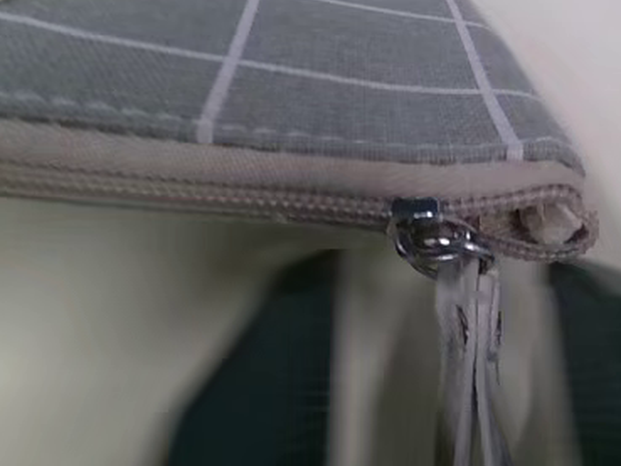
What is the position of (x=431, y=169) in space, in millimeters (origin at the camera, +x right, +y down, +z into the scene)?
(16, -8, 87)

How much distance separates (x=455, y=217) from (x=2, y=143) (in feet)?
0.19

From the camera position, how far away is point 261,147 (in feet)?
0.28

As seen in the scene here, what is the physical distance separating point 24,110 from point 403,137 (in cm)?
4.8

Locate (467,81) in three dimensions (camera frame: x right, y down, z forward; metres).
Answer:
(0.027, -0.026, 0.112)

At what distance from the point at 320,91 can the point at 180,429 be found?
0.181ft

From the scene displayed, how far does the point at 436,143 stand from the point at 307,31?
0.145 feet

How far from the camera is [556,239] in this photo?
9.5cm

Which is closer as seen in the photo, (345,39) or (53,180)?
(53,180)

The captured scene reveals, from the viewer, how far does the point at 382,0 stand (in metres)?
0.14

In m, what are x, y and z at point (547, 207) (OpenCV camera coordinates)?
(0.034, -0.004, 0.093)

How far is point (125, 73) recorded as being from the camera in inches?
3.71

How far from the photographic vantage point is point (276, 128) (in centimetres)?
8.7

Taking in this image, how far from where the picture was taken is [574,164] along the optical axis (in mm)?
92

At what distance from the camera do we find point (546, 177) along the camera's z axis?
0.09 meters

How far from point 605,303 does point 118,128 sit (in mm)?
62

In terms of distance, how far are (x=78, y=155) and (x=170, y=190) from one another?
0.039 feet

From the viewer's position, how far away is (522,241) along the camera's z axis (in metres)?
0.10

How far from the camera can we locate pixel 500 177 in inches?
3.50
